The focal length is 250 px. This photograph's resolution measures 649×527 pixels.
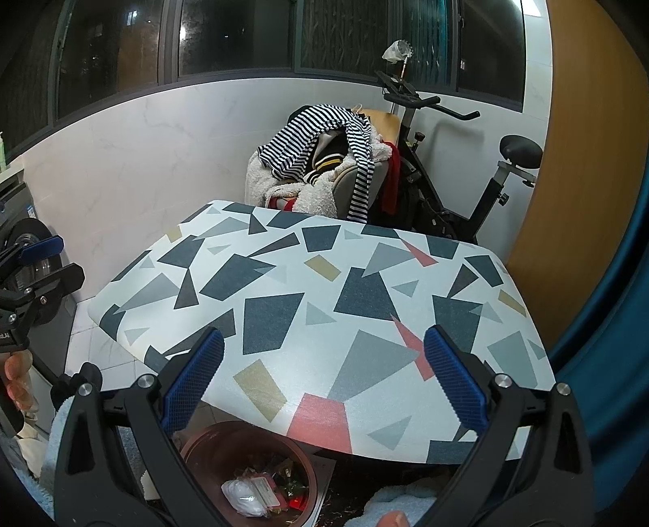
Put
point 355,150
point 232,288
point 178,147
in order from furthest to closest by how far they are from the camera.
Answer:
point 178,147 > point 355,150 > point 232,288

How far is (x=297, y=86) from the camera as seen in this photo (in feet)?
3.62

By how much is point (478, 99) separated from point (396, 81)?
462 millimetres

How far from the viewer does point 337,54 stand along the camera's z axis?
4.239 ft

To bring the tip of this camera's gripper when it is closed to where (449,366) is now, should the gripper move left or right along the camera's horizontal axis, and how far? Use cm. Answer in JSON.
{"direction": "right", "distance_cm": 4.8}

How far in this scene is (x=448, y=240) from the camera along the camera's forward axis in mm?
670

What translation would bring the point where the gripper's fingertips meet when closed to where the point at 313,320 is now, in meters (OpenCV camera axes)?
(-0.020, 0.067, 0.289)

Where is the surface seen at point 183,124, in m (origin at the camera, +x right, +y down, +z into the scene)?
(-0.675, -0.651, 0.929)

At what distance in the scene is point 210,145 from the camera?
1.06m

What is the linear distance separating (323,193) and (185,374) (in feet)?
2.69

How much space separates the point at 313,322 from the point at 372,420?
19.4cm

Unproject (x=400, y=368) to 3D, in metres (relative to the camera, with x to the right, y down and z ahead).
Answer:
(0.114, 0.163, 0.338)

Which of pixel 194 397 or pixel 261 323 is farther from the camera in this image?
pixel 261 323

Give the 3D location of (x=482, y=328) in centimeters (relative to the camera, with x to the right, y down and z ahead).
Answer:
(30.0, 13.0, 39.2)

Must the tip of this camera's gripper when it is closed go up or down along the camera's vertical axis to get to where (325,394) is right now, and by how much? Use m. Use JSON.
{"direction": "down", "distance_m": 0.147}

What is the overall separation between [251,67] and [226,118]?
410 mm

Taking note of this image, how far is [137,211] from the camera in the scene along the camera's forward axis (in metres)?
1.01

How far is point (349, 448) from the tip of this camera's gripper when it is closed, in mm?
232

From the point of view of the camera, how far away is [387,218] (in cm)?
120.3

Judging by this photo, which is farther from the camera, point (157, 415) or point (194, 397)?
point (194, 397)

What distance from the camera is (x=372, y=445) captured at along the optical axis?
24.4 cm

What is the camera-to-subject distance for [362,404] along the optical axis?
0.29m

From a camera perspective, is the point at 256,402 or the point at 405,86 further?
the point at 405,86

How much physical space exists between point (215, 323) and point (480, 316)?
0.50 m

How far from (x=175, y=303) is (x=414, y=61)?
1985mm

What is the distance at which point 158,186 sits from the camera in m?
1.02

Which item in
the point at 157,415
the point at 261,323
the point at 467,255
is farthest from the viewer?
the point at 467,255
